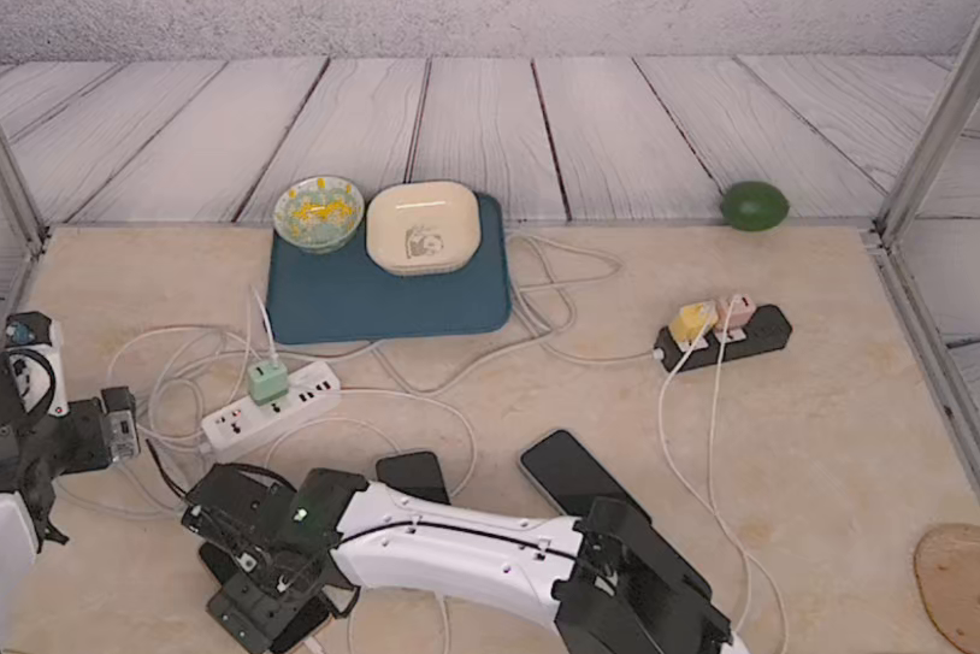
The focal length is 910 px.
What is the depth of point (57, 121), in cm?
114.4
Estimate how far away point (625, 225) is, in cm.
125.8
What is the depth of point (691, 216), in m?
1.266
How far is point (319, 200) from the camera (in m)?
1.211
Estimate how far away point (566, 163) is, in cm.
119.4
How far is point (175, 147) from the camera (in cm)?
117.5
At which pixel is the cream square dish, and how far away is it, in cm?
(424, 227), 119.4 cm
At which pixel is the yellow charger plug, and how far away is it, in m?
(691, 322), 1.034 m
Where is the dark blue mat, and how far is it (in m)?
(338, 294), 1.143 m
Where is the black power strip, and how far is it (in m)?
(763, 331), 1.087 m
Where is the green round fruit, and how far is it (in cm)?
(750, 205), 120.3 cm
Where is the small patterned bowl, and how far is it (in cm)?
(316, 213), 121.2 cm
